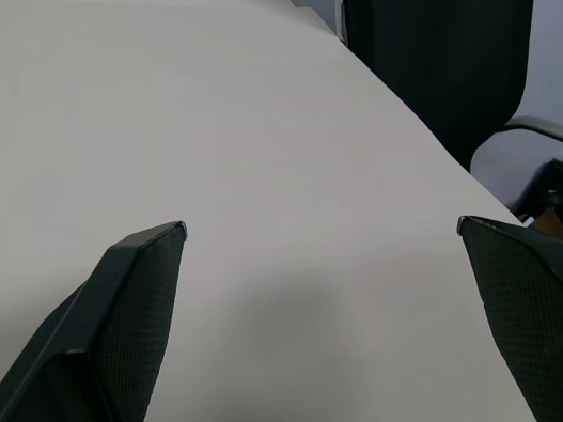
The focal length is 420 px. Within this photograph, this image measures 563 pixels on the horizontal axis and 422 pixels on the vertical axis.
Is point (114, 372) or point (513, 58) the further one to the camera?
point (513, 58)

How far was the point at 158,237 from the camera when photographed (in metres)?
0.086

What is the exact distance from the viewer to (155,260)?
0.082 m

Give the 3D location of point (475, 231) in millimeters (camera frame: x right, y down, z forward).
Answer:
(44, 5, 96)

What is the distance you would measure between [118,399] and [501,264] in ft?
0.245

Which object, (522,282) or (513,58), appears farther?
(513,58)

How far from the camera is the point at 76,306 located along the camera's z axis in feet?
0.211

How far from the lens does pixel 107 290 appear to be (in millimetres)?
67

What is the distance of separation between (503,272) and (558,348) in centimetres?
1.9

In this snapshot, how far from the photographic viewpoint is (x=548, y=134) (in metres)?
0.825

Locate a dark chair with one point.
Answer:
[444,28]

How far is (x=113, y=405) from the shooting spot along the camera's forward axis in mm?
65

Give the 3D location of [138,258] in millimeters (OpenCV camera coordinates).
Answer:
(-25, 8, 74)

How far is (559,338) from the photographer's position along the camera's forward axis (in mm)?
69

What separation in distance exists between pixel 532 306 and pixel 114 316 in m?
0.071

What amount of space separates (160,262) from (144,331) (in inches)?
0.57

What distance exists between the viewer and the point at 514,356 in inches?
3.24
